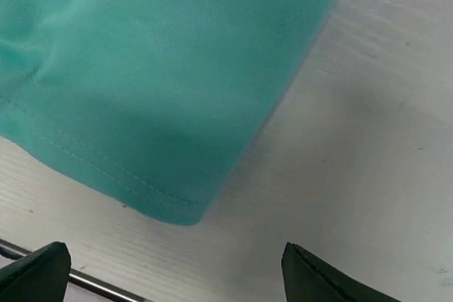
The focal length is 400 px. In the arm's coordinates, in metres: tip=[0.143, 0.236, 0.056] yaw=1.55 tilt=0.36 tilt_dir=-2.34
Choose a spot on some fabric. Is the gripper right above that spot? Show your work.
Fabric: at (134, 70)
Spot straight below the gripper: (196, 207)
Gap right in the image ≈ -0.025 m
Gap up in the image ≈ 0.053 m
Image right, in the arm's axes = (cos(yaw), sin(yaw)) = (cos(1.55), sin(1.55)) = (0.021, 1.000)
Image up, in the arm's axes = (-sin(yaw), cos(yaw)) = (-1.000, 0.021)
Move = gap right * image right + gap up * image up = -0.025 * (0.021, 1.000) + 0.053 * (-1.000, 0.021) = (-0.054, -0.024) m
Goal = tip + move = (0.143, 0.236) + (-0.054, -0.024) = (0.089, 0.212) m
Length of the move = sqrt((-0.054)^2 + (-0.024)^2) = 0.059 m
Lined up (within 0.02 m)? 0.059 >= 0.02, so no
